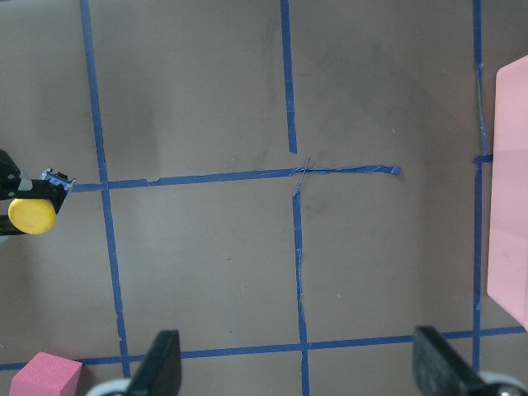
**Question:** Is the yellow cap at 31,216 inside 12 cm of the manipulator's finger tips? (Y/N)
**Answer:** N.

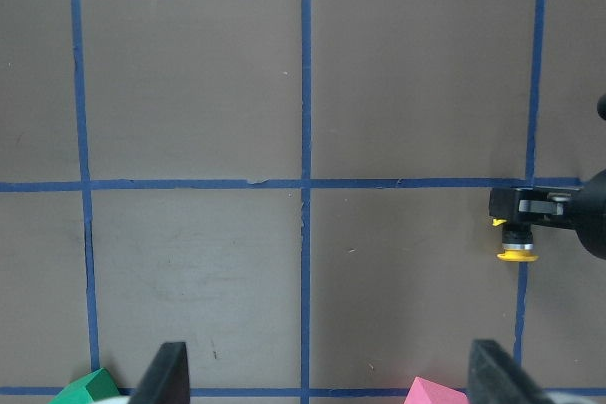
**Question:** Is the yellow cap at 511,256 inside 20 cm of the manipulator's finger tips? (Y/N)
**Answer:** N.

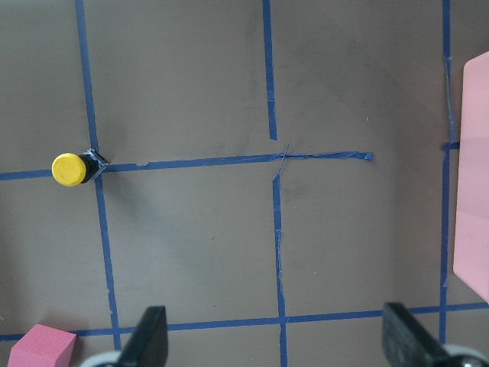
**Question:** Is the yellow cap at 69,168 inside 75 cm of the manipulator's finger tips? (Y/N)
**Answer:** Y.

